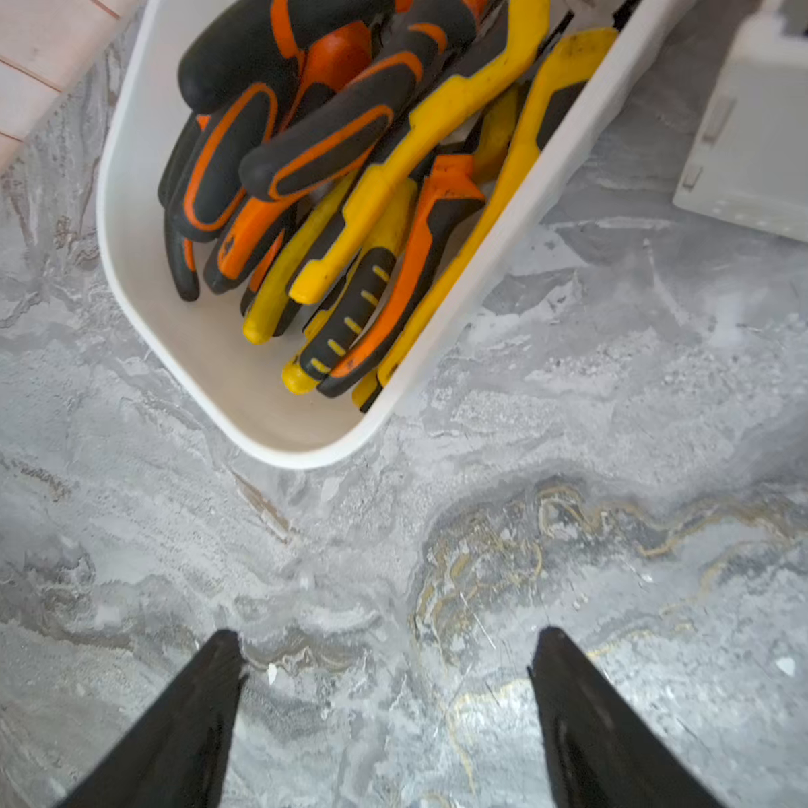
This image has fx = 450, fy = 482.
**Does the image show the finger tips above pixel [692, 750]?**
yes

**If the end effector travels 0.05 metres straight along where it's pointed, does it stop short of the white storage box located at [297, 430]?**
yes

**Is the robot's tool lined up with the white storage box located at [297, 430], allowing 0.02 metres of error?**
no

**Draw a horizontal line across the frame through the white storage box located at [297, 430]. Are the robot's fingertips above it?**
no

